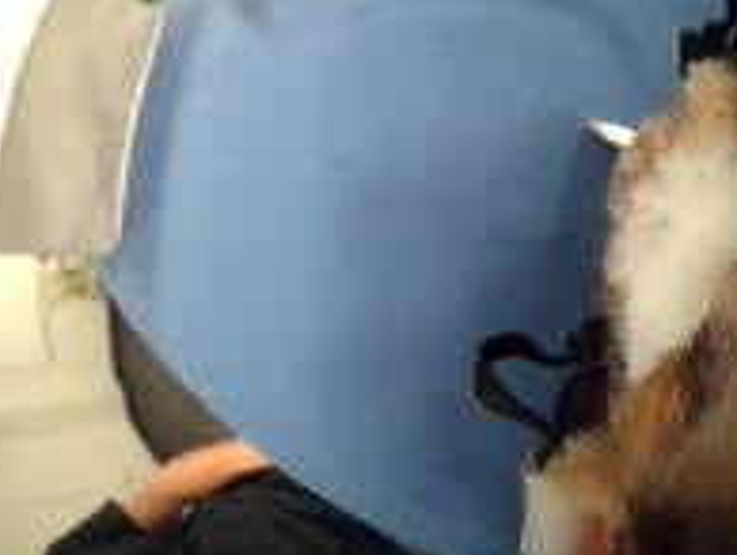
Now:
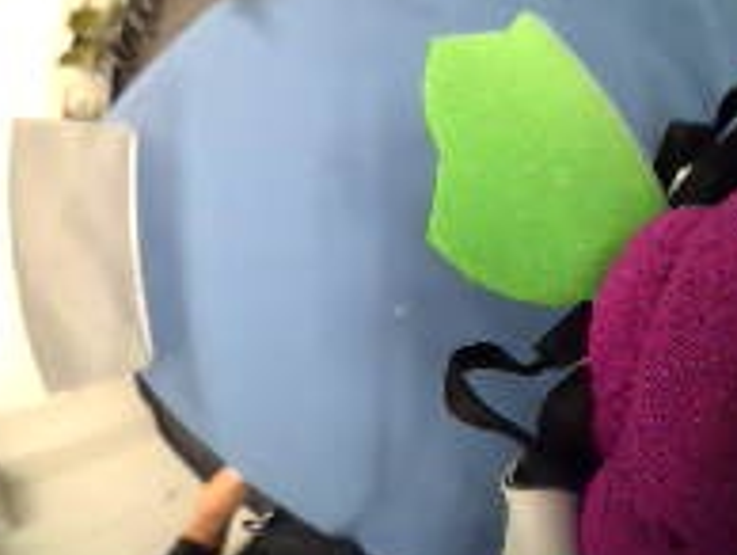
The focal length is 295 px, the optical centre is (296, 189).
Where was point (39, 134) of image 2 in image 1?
out of view
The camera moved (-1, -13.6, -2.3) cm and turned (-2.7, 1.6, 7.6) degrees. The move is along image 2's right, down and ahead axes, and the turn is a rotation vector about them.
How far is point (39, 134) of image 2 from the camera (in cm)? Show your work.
In image 1: out of view, so can't triangulate
Depth by eye ~ 23.3 cm
